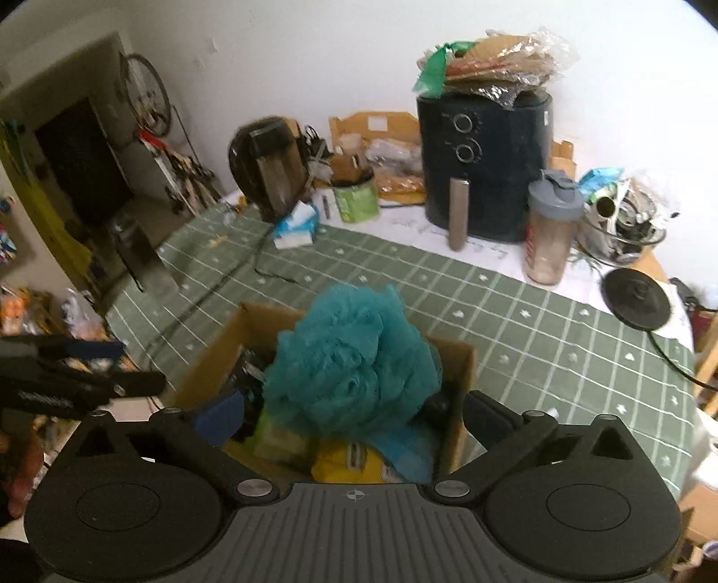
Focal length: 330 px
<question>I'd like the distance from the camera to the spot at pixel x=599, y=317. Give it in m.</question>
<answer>The spot at pixel x=599, y=317 sits about 0.442 metres away.</answer>
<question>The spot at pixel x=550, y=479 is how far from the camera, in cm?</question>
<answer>Roughly 5.2 centimetres from the viewpoint.</answer>
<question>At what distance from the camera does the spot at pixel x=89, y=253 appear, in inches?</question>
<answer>Approximately 87.3 inches.</answer>
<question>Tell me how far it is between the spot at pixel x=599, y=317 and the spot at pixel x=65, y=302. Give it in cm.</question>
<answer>I'd say 220.8 centimetres.</answer>
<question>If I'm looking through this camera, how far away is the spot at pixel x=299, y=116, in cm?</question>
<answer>119.4 centimetres.</answer>
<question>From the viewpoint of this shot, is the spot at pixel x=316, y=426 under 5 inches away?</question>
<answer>No.</answer>
